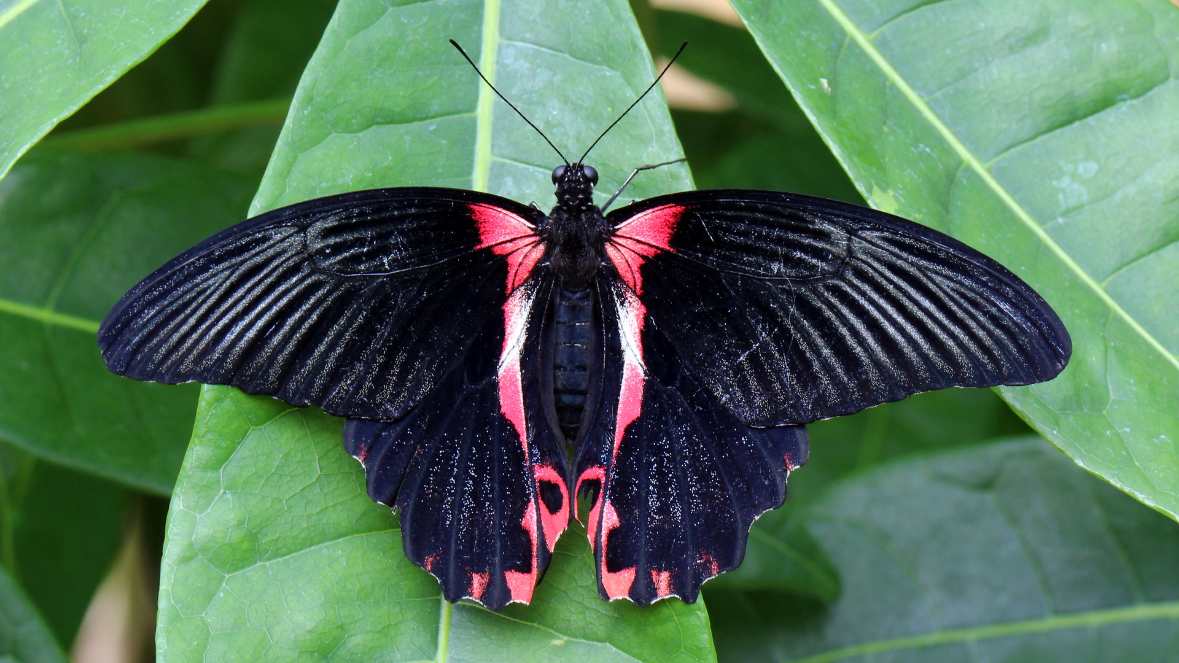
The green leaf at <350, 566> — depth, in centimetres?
Approximately 17.7 centimeters.
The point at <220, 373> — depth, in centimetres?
Approximately 17.5 centimeters.
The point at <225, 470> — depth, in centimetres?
Approximately 17.5 centimeters.
